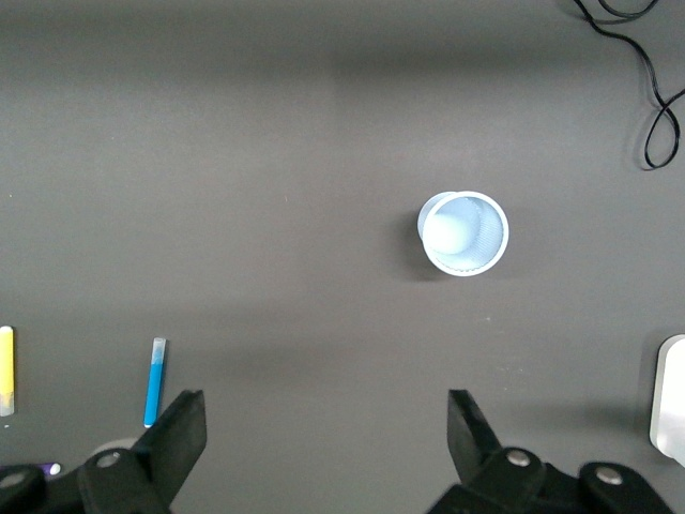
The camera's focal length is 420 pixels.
Q: What is the true 3D distance from the blue marker at (155, 381) to the blue cup at (462, 235)? Measure in centimetres.
A: 46.4
Q: Please estimate how far the surface at (160, 293) lies from the surface at (514, 104). Measure in centimetres.
A: 52.0
Q: What's the distance to the surface at (453, 95) from the camera position? Measure in centimetres.
A: 50.6
Q: Estimate the distance from the camera to the blue cup at (462, 235). Measure in centimetres.
A: 52.1
Q: So how far away from us is the surface at (428, 274) in this picture? Measure in centimetres.
A: 54.1
Q: What's the range from the camera to the blue marker at (155, 381)? Measure in centimetres.
A: 57.7
Q: Range to the surface at (160, 293)? Measure in centimetres.
A: 56.2
Q: Looking at this photo, what's the depth of the surface at (84, 76)? Measure in centimetres.
A: 52.3
